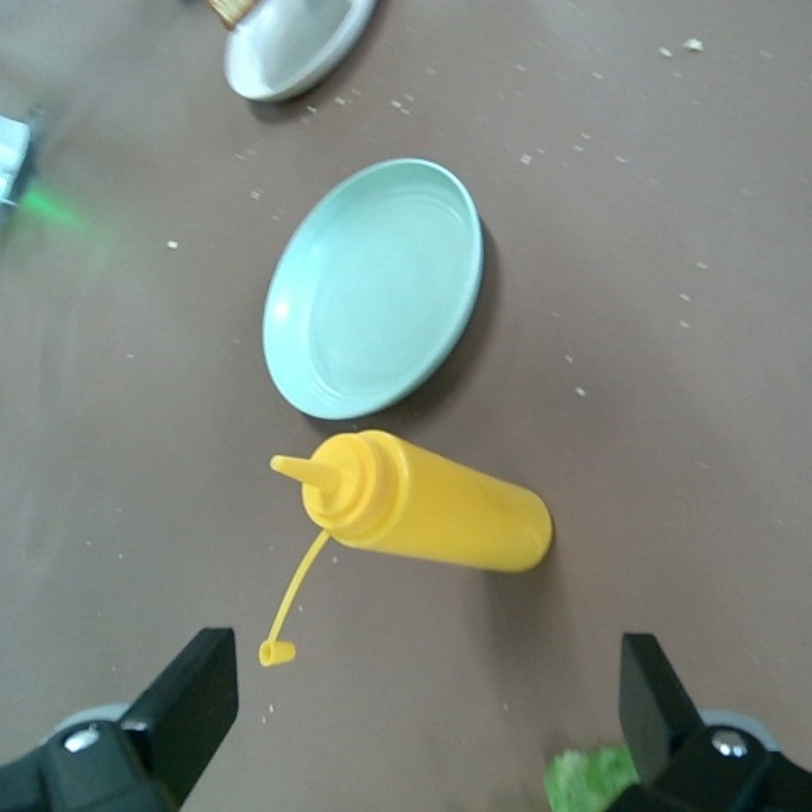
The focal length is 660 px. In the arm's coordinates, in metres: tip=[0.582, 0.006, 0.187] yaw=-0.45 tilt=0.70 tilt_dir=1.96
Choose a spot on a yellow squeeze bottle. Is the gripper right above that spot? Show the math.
Yellow squeeze bottle: at (381, 494)
Where the gripper would land: (661, 635)
Gap right in the picture ≈ -0.055 m
Gap up in the picture ≈ 0.052 m
Picture right, in the arm's axes = (cos(yaw), sin(yaw)) = (cos(-0.45), sin(-0.45)) = (0.900, -0.435)
Picture up, in the arm's axes = (-sin(yaw), cos(yaw)) = (0.435, 0.900)
Move = gap right × picture right + gap up × picture up = -0.055 × (0.900, -0.435) + 0.052 × (0.435, 0.900) = (-0.027, 0.071) m
New position = tip + move = (0.582, 0.006) + (-0.027, 0.071) = (0.555, 0.077) m
Length of the move = √((-0.027)² + 0.071²) = 0.076 m
Lined up (within 0.02 m)? 0.076 ≥ 0.02, so no
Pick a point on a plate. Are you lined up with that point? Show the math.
Plate: at (378, 274)
Where the gripper would land: (661, 635)
Gap right in the picture ≈ -0.187 m
Gap up in the picture ≈ 0.257 m
Picture right, in the arm's axes = (cos(yaw), sin(yaw)) = (cos(-0.45), sin(-0.45)) = (0.900, -0.435)
Picture up, in the arm's axes = (-sin(yaw), cos(yaw)) = (0.435, 0.900)
Move = gap right × picture right + gap up × picture up = -0.187 × (0.900, -0.435) + 0.257 × (0.435, 0.900) = (-0.057, 0.313) m
New position = tip + move = (0.582, 0.006) + (-0.057, 0.313) = (0.525, 0.319) m
Length of the move = √((-0.057)² + 0.313²) = 0.318 m
Lined up (within 0.02 m)? 0.318 ≥ 0.02, so no
